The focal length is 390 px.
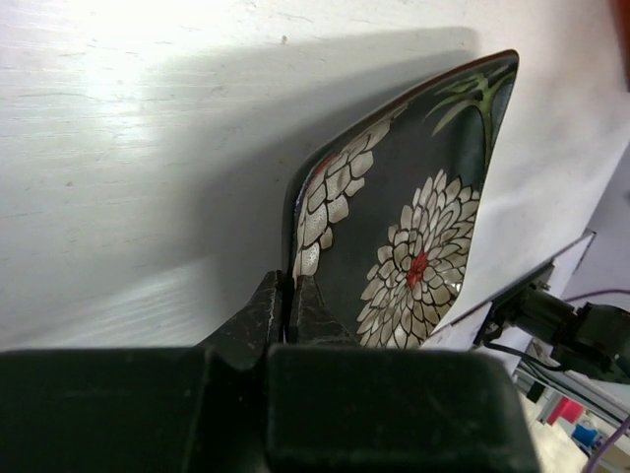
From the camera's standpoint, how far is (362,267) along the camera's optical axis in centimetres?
20.7

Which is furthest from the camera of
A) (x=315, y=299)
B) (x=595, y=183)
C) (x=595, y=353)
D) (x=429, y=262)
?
(x=595, y=183)

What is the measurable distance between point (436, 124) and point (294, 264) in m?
0.12

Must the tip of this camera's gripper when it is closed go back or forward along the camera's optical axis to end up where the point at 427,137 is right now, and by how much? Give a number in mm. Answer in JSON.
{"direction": "forward", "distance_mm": 53}

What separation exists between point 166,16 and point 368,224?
0.12 metres

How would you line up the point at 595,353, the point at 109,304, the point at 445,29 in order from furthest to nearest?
1. the point at 595,353
2. the point at 445,29
3. the point at 109,304

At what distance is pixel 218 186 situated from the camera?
0.490 feet

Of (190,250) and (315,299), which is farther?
(190,250)

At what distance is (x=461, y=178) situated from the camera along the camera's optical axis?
246 millimetres

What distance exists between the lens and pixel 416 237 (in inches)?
9.52

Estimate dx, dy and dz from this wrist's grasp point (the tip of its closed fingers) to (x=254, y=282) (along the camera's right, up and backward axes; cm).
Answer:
(-2.0, -0.3, -3.4)

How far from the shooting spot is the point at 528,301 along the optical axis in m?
0.52

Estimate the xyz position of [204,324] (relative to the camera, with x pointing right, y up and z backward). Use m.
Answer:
(-0.047, -0.038, -0.175)

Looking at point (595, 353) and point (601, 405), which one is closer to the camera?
point (595, 353)

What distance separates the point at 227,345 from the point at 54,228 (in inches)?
2.99

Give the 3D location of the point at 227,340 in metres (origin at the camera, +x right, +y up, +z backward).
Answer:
(-0.017, -0.022, -0.083)

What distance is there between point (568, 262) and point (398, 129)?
25.84 inches

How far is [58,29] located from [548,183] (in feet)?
1.51

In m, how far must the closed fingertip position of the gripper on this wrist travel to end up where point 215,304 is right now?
0.04

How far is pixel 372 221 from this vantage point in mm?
196

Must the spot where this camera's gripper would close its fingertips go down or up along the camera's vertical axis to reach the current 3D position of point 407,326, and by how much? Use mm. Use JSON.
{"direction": "down", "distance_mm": 45}

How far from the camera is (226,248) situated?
16.4 centimetres

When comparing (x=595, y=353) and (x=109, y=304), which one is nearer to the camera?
(x=109, y=304)

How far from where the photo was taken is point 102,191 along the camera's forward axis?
4.80 inches

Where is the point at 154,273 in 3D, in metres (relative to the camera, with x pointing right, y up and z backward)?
(-0.058, -0.013, -0.147)

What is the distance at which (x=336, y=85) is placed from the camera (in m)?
0.17

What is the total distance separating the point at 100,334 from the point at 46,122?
3.06 inches
